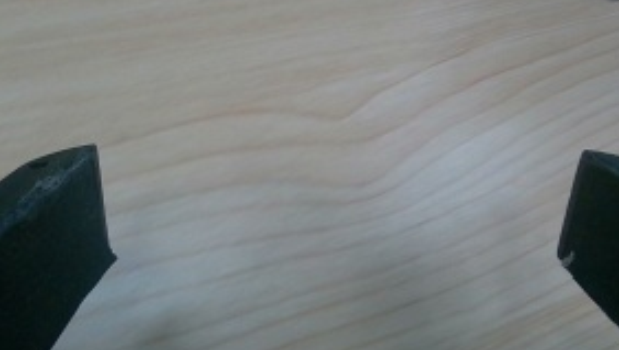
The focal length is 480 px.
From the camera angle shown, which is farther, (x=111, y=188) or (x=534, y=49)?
(x=534, y=49)

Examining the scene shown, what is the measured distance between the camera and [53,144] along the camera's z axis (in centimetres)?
13.7

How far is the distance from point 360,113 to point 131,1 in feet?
0.317

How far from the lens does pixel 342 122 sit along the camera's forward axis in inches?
5.94

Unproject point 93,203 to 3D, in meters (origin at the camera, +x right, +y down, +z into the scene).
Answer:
(-0.036, 0.005, 0.079)

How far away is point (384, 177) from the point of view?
5.55 inches

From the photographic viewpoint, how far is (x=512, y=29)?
18.2 centimetres

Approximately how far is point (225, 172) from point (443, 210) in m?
0.063

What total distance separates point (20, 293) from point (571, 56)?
18.6 cm

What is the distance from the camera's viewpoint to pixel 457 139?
15.1cm

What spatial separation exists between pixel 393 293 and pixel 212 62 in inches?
3.72

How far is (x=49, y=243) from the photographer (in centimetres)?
6.9

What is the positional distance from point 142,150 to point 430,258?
0.284 feet

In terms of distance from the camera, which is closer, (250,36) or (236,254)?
(236,254)

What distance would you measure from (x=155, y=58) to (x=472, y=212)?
0.369 ft

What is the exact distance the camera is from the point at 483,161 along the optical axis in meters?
0.147

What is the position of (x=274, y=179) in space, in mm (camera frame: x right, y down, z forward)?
(-10, 1, 137)

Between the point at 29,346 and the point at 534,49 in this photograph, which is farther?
the point at 534,49

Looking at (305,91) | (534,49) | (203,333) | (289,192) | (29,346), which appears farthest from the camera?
(534,49)

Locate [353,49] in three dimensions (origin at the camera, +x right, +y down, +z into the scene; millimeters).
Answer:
(16, -45, 169)

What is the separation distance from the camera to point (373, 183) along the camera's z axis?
0.457ft

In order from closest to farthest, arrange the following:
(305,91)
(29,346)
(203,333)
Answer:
(29,346) < (203,333) < (305,91)

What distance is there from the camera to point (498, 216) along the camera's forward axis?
0.450 feet
